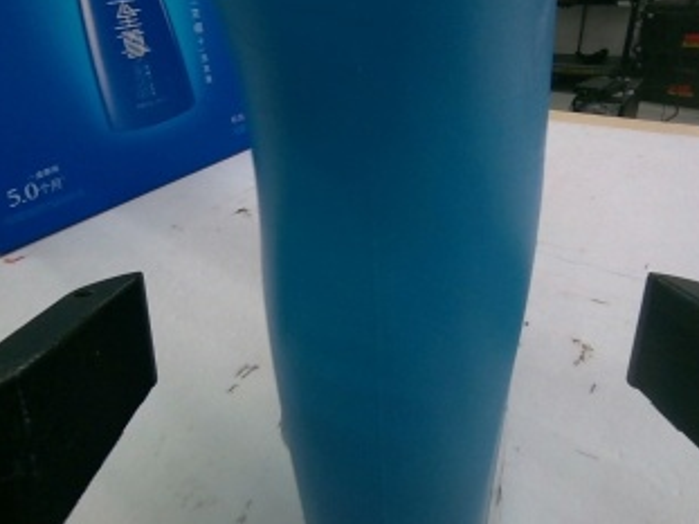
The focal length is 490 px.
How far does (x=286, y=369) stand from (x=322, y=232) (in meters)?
0.028

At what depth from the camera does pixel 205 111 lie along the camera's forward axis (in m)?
0.366

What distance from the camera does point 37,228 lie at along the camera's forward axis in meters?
0.299

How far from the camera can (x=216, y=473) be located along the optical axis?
0.509 ft

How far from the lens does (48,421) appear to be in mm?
64

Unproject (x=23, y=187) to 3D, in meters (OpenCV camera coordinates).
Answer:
(-0.194, -0.044, 0.287)

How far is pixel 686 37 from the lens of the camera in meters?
2.208

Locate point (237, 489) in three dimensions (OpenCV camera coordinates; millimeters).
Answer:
(-35, 70, 150)

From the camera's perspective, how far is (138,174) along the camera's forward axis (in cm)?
34.0

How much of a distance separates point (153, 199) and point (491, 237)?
1.053ft

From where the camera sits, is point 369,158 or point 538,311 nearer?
point 369,158

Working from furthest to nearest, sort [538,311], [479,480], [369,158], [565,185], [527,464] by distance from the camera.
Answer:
1. [565,185]
2. [538,311]
3. [527,464]
4. [479,480]
5. [369,158]

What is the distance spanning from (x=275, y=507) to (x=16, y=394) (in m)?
0.105

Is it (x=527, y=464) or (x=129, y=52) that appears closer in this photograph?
(x=527, y=464)

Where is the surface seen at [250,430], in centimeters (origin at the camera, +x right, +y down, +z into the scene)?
(-3.4, 5.8, 16.9)

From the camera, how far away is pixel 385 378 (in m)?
0.069

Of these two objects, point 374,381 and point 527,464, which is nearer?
point 374,381

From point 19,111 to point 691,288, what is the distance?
0.324m

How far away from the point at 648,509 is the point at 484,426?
0.091 metres

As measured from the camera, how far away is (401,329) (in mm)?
65

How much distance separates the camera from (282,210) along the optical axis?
6.4 cm

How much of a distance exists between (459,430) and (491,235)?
1.28 inches

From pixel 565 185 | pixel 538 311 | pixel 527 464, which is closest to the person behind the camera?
pixel 527 464
